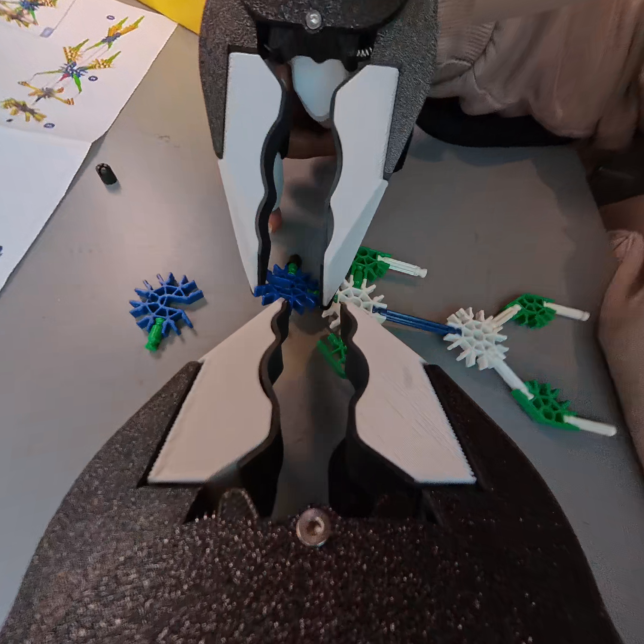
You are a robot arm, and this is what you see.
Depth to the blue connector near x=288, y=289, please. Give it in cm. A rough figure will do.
17 cm.
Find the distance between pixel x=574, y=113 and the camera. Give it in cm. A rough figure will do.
26 cm.
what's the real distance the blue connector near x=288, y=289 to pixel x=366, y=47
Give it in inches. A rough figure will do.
Around 4 in.
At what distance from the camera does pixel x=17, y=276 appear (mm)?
Around 167 mm.
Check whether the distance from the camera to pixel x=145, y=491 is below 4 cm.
No
